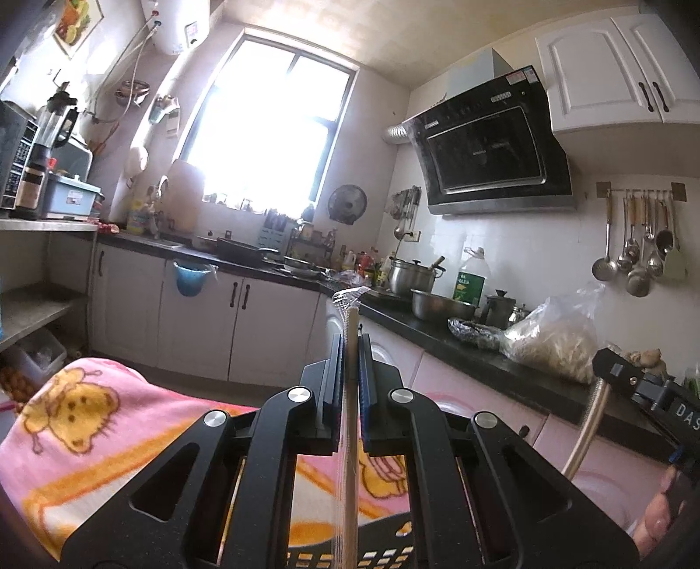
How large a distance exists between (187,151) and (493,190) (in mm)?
1995

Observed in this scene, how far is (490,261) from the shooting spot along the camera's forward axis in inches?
45.86

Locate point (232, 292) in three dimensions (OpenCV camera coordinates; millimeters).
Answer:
(-571, 67, 1235)

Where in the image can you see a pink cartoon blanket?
(88, 420)

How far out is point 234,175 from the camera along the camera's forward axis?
5.692ft

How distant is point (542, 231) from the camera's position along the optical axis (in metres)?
0.92

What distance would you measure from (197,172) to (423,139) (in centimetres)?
147.2

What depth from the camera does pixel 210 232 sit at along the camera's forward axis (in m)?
1.64

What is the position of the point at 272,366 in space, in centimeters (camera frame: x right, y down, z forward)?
(-42.4, 47.7, 138.3)

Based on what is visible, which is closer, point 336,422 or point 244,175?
point 336,422

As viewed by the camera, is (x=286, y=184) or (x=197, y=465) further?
(x=286, y=184)

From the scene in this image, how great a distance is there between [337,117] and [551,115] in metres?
1.78

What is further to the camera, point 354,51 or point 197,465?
point 354,51

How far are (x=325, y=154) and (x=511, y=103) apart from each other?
1.49 m

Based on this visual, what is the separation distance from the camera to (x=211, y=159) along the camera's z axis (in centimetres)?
165.2

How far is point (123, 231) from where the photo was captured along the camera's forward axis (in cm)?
118.6

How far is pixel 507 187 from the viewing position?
3.300ft

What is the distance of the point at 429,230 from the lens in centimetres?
160.8
